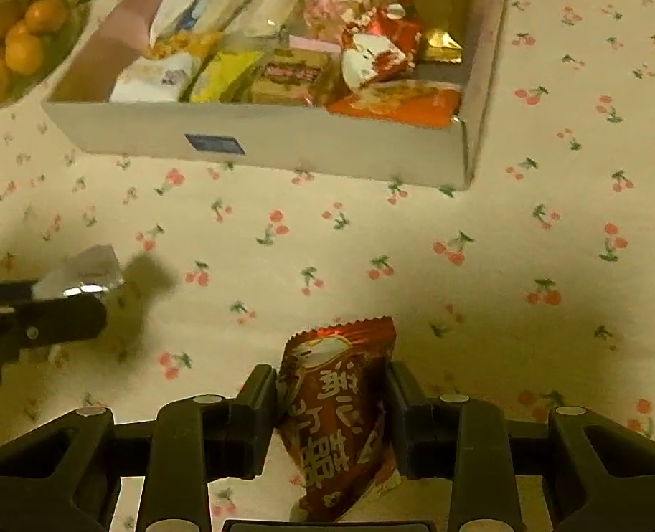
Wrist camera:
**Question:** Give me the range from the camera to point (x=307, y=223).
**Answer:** 24.3 centimeters

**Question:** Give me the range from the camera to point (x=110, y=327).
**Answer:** 24.5 centimeters

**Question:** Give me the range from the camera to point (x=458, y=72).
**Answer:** 26.3 centimeters

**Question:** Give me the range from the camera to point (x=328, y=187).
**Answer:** 25.0 centimeters

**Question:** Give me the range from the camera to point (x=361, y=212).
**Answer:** 23.9 centimeters

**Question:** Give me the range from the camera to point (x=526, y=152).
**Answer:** 23.2 centimeters

